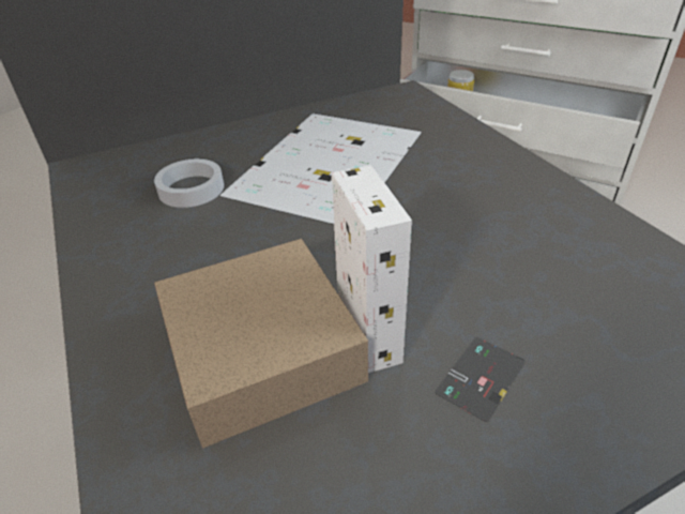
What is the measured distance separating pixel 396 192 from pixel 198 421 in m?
0.44

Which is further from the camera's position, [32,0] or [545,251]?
[32,0]

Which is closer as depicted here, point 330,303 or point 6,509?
point 330,303

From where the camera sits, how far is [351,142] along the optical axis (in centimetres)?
87.7

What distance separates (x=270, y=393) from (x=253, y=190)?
1.301 ft

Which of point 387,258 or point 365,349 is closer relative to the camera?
point 387,258

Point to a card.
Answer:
(481, 378)

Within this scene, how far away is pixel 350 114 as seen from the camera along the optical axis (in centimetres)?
96.5

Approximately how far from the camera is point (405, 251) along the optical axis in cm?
42.4

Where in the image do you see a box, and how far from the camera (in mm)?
(373, 260), 419 mm

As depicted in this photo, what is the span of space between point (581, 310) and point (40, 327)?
1409 millimetres

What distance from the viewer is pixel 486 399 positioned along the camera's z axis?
1.575 feet

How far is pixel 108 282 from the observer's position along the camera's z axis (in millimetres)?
626

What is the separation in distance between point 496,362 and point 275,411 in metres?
0.22

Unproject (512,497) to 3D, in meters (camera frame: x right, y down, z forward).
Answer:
(0.134, 0.189, 0.412)

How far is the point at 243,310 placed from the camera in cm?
49.7

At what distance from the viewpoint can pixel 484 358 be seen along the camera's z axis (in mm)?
517

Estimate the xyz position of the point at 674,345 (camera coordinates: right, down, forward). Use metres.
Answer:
(0.333, 0.088, 0.523)

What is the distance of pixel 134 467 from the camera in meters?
0.44
